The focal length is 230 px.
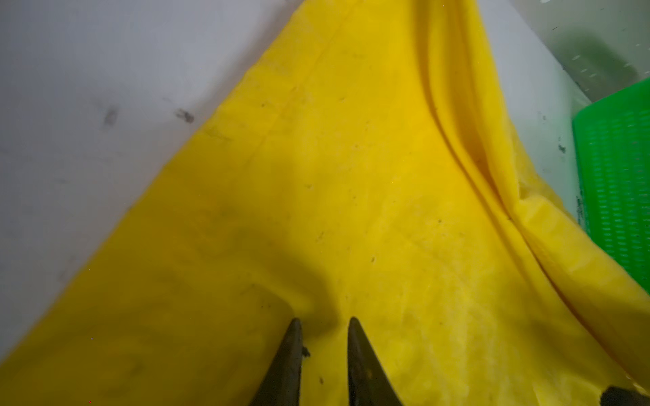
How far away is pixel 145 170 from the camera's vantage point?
85 mm

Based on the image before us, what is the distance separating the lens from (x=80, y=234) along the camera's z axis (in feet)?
0.247

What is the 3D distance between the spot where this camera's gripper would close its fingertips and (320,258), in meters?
0.027

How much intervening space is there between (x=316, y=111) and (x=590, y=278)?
215 mm

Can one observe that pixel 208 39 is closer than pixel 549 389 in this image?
Yes

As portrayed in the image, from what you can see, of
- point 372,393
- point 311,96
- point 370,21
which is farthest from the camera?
point 370,21

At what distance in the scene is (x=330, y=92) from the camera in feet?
0.367

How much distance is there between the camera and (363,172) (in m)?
0.116

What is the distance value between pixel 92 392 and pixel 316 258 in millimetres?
81

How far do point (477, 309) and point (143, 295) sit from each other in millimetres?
172

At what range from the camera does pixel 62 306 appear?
0.228ft

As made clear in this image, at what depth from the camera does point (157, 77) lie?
0.293ft

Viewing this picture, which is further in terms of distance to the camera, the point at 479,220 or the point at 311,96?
the point at 479,220

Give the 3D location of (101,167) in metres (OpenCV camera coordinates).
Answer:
(-0.077, -0.010, 0.079)

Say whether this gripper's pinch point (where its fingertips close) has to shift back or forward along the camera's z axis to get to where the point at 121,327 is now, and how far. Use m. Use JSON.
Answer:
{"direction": "back", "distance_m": 0.020}

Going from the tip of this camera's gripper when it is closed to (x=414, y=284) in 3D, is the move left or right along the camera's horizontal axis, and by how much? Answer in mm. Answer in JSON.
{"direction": "right", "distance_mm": 50}

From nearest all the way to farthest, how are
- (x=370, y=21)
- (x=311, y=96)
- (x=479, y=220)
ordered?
1. (x=311, y=96)
2. (x=370, y=21)
3. (x=479, y=220)

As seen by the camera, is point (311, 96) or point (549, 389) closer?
point (311, 96)

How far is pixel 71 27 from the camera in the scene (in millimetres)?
78

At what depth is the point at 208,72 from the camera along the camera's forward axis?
98 mm

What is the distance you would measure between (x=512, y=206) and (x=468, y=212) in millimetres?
27

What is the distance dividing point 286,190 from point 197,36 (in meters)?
0.072

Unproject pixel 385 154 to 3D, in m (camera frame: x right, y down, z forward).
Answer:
(0.033, -0.022, 0.124)

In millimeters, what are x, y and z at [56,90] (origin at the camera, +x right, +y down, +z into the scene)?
(-88, -33, 75)

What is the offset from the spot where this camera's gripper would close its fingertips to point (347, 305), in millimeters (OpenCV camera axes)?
(12, -4, 13)

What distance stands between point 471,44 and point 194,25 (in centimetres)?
14.5

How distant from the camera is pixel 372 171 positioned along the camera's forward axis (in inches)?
4.68
